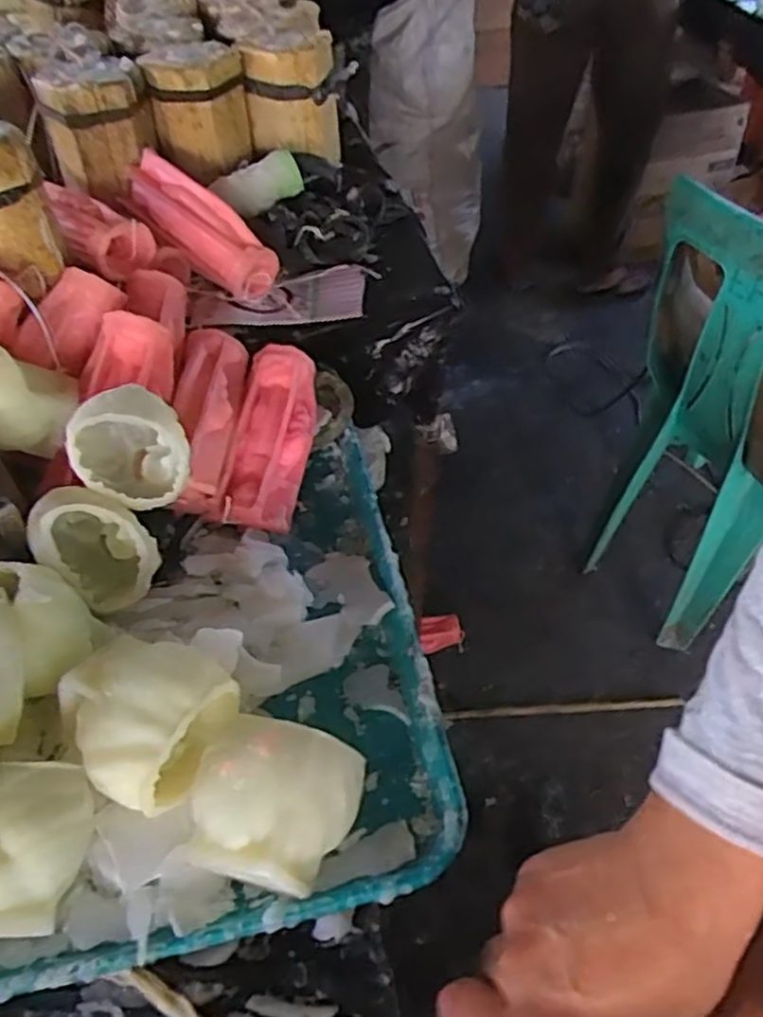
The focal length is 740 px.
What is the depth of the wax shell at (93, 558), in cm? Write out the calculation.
Opposite edges: (37, 501), (146, 594)
True size ≈ 9.3 cm
Size in pixels = sqrt((146 - 37)^2 + (594 - 501)^2) = 143 px
Depth = focal length * true size / size in pixels = 740 * 9.3 / 143 = 48.1 cm
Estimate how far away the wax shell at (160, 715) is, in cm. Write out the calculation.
Opposite edges: (195, 647), (101, 794)
True size ≈ 9.5 cm
Size in pixels = sqrt((195 - 101)^2 + (794 - 647)^2) = 174 px
Depth = focal length * true size / size in pixels = 740 * 9.5 / 174 = 40.4 cm
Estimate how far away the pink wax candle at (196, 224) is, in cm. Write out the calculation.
Opposite edges: (137, 164), (267, 294)
True size ≈ 16.3 cm
Size in pixels = sqrt((267 - 137)^2 + (294 - 164)^2) = 184 px
Depth = focal length * true size / size in pixels = 740 * 16.3 / 184 = 65.6 cm
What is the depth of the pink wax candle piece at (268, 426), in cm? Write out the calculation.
Opposite edges: (295, 347), (255, 529)
True size ≈ 14.3 cm
Size in pixels = sqrt((295 - 255)^2 + (529 - 347)^2) = 186 px
Depth = focal length * true size / size in pixels = 740 * 14.3 / 186 = 56.9 cm
